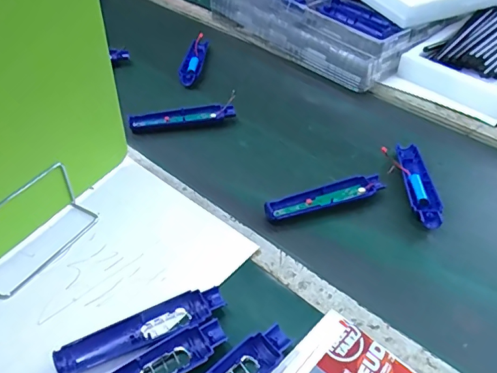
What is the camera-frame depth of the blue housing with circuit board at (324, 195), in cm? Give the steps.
Opposite edges: (265, 211), (380, 182)
Actual size across the line of sight ~ 16.3 cm
Size in the image = sqrt((380 - 265)**2 + (211 - 182)**2) = 119 px
Focal length ~ 460 px
Depth = focal length * actual size / size in the image = 460 * 16.3 / 119 = 63.0 cm
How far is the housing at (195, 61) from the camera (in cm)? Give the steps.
Opposite edges: (206, 40), (183, 86)
Actual size across the line of sight ~ 9.9 cm
Size in the image = sqrt((206 - 183)**2 + (86 - 40)**2) = 51 px
Depth = focal length * actual size / size in the image = 460 * 9.9 / 51 = 89.3 cm
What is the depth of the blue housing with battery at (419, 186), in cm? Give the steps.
Opposite edges: (398, 145), (432, 229)
Actual size across the line of sight ~ 13.0 cm
Size in the image = sqrt((432 - 398)**2 + (229 - 145)**2) = 91 px
Depth = focal length * actual size / size in the image = 460 * 13.0 / 91 = 65.7 cm
